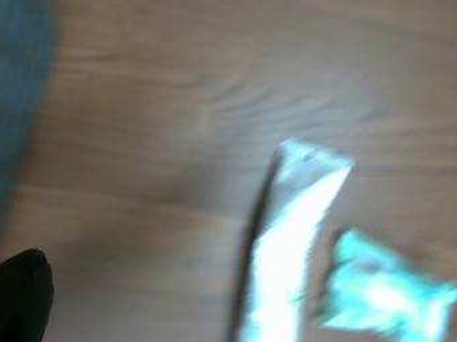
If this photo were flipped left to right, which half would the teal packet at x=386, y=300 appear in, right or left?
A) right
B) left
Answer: B
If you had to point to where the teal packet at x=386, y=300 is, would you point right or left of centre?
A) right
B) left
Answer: A
